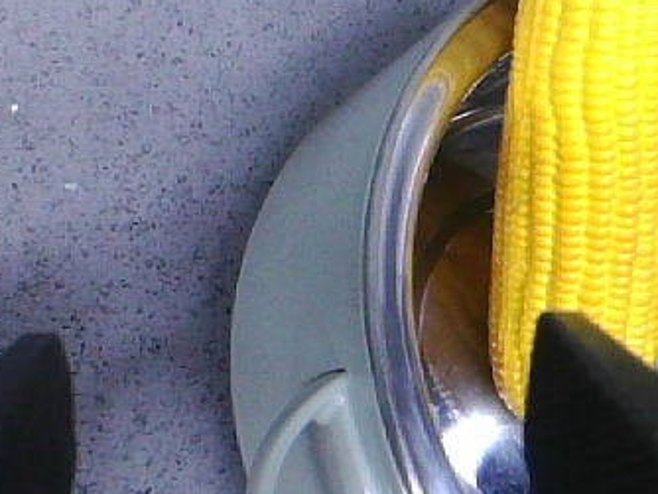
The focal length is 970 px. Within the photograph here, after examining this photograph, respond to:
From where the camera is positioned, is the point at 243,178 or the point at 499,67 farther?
the point at 243,178

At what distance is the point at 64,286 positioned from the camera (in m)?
0.347

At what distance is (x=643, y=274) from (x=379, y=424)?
0.334ft

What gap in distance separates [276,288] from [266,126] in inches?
4.73

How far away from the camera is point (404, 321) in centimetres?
24.2

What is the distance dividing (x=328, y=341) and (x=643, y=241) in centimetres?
9.9

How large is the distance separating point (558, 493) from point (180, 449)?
0.826 ft

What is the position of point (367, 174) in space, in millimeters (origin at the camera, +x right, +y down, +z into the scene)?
(10, -19, 253)

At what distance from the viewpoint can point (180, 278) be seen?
0.364 m

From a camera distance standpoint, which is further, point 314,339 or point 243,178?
point 243,178

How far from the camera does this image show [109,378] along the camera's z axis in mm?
346

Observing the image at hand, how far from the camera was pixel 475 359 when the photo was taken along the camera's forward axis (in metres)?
0.369

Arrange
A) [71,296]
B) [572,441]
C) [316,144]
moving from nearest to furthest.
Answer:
1. [572,441]
2. [316,144]
3. [71,296]

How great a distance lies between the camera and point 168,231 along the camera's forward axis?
367 millimetres

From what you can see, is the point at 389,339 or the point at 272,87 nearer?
the point at 389,339

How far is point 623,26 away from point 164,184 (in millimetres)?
184

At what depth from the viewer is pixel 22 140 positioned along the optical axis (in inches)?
13.97

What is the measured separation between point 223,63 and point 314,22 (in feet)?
0.158

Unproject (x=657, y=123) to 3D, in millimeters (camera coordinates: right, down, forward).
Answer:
(91, -35, 273)

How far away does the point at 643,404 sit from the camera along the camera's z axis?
0.097 metres

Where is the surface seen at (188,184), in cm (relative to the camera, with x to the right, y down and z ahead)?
(-5.5, -2.4, 37.4)

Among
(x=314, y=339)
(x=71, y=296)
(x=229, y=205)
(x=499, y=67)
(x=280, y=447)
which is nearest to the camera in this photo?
(x=280, y=447)

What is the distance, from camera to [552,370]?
112mm
